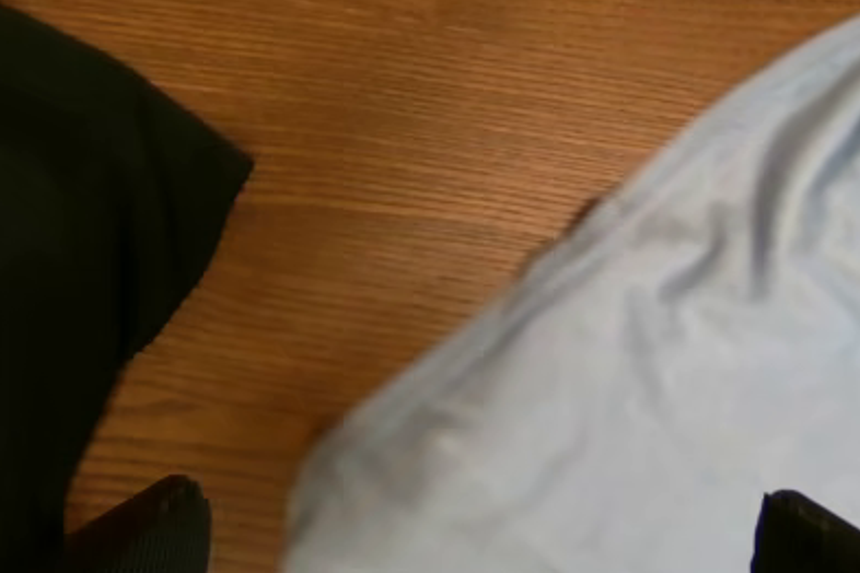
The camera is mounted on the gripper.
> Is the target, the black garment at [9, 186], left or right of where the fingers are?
Left
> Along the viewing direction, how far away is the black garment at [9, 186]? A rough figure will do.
28 centimetres
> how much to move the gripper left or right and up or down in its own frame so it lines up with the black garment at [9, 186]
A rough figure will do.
Left by 19 centimetres, down by 2 centimetres
